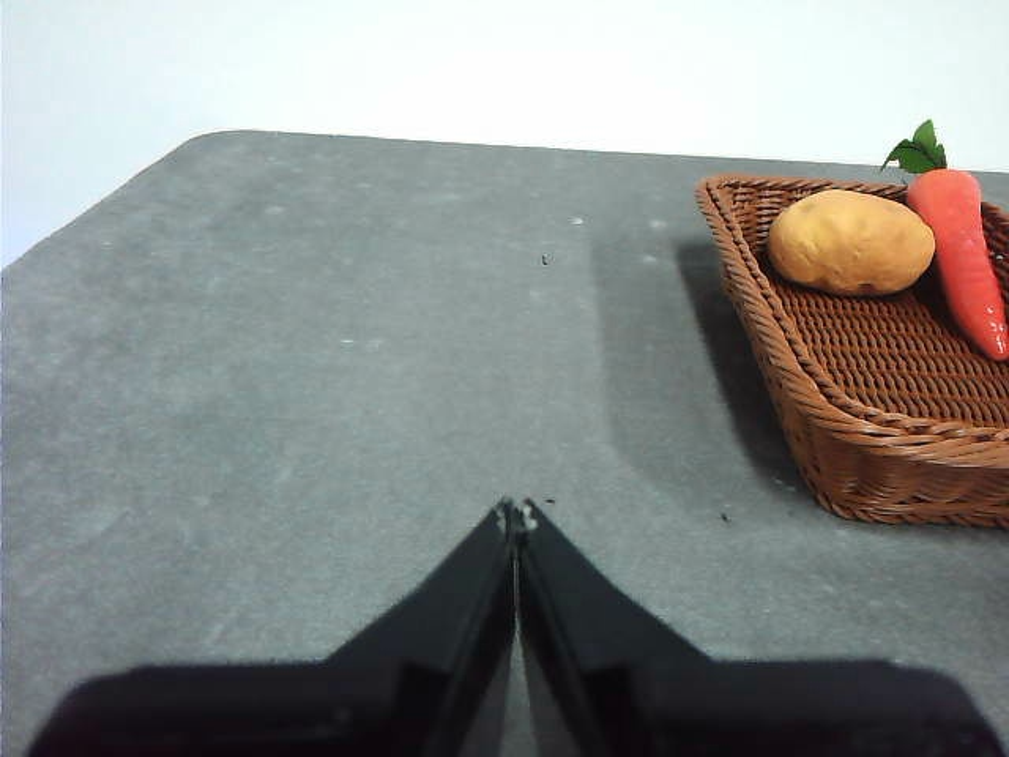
the rounded yellow fruit near (839, 243) width across:
6.1 cm
dist the rounded yellow fruit near (839, 243) to the wicker basket near (885, 421):
20.3 cm
the wicker basket near (885, 421) z-depth:
25.1 cm
